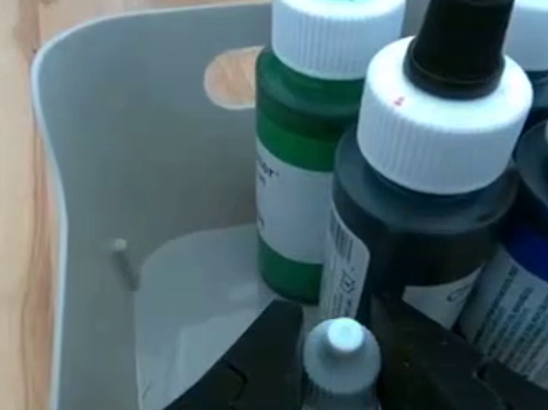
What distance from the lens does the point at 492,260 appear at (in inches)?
4.28

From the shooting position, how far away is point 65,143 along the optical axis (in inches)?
5.26

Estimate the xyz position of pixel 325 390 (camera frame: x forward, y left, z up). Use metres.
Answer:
(0.086, -0.008, -0.030)

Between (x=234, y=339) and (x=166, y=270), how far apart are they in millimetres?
35

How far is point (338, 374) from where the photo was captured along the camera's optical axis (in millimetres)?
86

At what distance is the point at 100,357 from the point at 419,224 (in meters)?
0.08

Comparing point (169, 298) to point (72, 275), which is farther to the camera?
point (169, 298)

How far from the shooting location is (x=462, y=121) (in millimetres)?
77

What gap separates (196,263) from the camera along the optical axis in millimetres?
182

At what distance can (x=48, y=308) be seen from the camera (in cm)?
17.1

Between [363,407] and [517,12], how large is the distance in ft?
0.26

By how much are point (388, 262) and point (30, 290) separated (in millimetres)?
129

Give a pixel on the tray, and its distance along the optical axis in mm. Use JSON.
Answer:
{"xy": [85, 171], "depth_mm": 145}

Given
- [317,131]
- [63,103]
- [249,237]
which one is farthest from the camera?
[249,237]

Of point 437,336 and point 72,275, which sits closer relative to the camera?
point 437,336

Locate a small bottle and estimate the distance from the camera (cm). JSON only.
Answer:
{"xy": [340, 372], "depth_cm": 8.6}

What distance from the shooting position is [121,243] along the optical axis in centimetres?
16.4

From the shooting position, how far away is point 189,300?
172 mm

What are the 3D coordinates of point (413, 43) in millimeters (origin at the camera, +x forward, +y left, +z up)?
(81, -21, 24)
